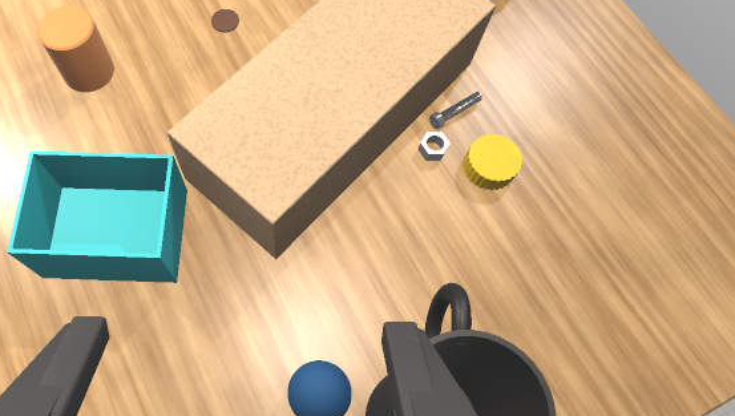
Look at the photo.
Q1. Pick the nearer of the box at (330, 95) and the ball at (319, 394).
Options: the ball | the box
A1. the ball

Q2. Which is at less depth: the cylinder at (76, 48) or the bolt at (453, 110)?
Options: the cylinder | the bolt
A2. the cylinder

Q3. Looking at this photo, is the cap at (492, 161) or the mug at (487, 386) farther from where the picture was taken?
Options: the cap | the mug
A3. the cap

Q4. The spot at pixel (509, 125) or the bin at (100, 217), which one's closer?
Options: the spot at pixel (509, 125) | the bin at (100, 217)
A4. the bin at (100, 217)

